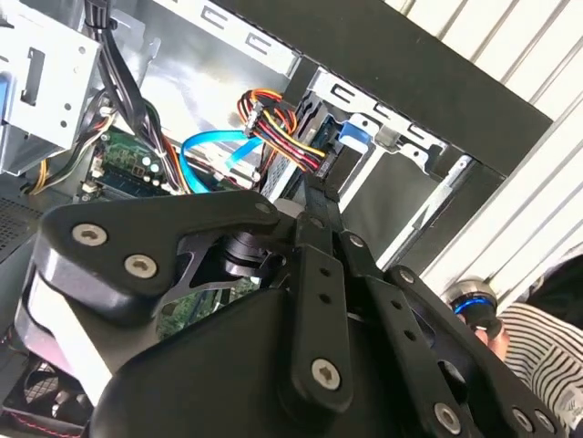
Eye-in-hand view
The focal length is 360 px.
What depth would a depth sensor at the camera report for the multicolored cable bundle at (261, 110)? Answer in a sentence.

The depth is 201 millimeters.

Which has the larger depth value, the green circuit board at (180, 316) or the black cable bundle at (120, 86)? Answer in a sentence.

The green circuit board is the more distant one.

